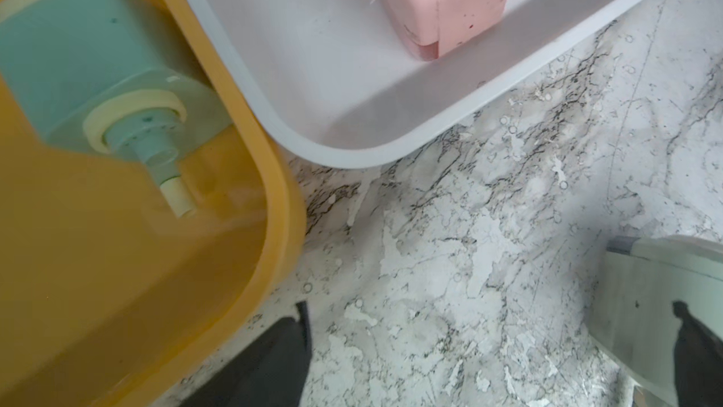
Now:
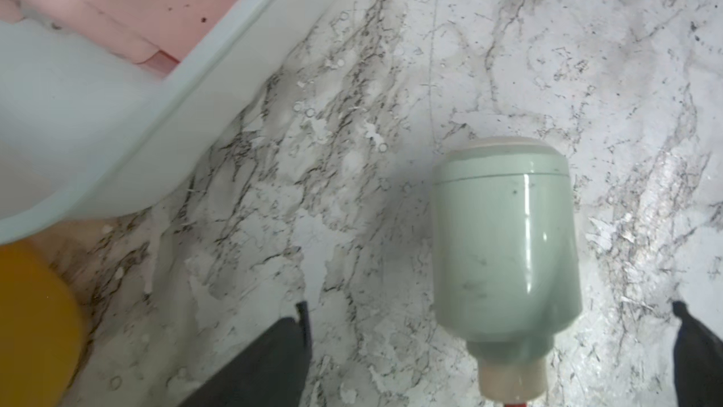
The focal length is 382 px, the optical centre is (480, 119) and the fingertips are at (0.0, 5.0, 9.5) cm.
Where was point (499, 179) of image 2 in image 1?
out of view
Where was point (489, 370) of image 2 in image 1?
out of view
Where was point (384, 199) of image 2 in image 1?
[553, 230]
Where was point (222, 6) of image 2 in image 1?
[487, 21]
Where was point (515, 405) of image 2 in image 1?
out of view
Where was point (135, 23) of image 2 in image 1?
[443, 20]
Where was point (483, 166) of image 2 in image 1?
[714, 269]
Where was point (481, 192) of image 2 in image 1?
[710, 291]
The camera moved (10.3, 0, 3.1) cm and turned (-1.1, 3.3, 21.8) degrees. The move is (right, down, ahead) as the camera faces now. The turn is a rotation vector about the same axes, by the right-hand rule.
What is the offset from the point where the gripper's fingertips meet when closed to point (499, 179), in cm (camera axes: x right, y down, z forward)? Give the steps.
Match in image 1: out of view, so can't triangulate
Depth by eye ≈ 12.7 cm
Right of the camera ≈ 0.6 cm
Down from the camera ≈ 1.8 cm
From the fingertips = (right, down, depth) - fingertips = (0.6, 1.8, 12.7) - (0.0, 5.0, 9.5) = (0.6, -3.2, 3.2) cm
Between the fingers? no
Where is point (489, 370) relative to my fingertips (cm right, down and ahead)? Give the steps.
Match in image 1: out of view, so can't triangulate
Depth by eye ≈ 12.7 cm
Right of the camera ≈ 0.3 cm
Down from the camera ≈ 7.8 cm
From the fingertips = (right, down, depth) - fingertips = (0.3, 7.8, 12.7) - (0.0, 5.0, 9.5) = (0.3, 2.8, 3.2) cm
Between the fingers? no
